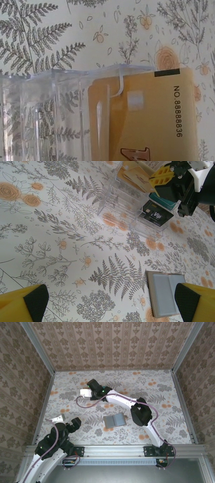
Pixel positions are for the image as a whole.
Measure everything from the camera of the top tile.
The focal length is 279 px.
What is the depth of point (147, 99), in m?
0.133
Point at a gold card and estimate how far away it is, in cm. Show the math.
Position in the image: (154, 144)
Edges: (109, 156), (197, 156)
Size in pixels = 197 − 109 = 88 px
True size ≈ 4.2 cm
Distance = focal length × true size / size in pixels = 279 × 4.2 / 88 = 13.3 cm
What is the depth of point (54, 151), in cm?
21.4
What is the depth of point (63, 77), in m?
0.221
